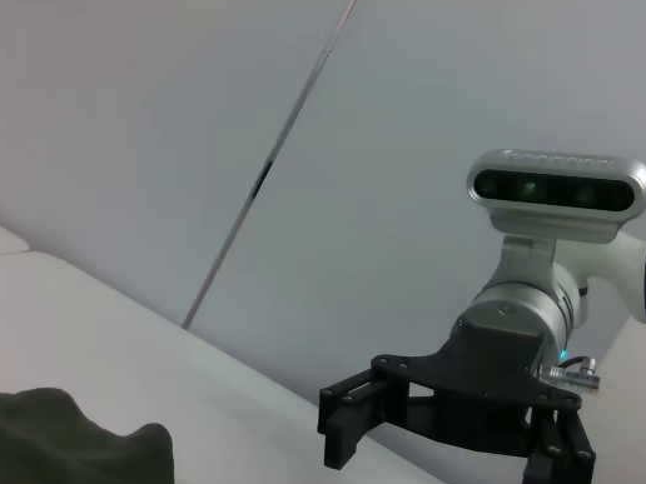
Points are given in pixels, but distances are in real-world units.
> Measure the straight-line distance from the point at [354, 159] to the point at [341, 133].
3.1cm
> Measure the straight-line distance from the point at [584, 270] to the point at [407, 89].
31.5cm
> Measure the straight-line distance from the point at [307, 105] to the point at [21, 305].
34.4cm
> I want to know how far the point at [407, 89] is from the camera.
77.9cm
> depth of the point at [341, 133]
78.7cm
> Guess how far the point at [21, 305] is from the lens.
63.5cm
